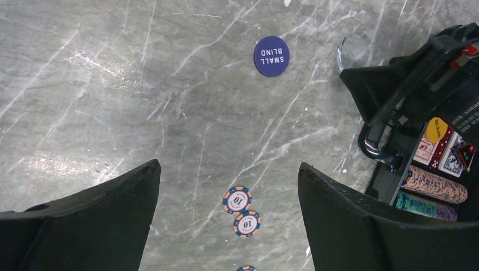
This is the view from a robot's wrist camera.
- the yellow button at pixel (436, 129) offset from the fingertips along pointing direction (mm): 179
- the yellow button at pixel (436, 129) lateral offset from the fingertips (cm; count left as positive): -33
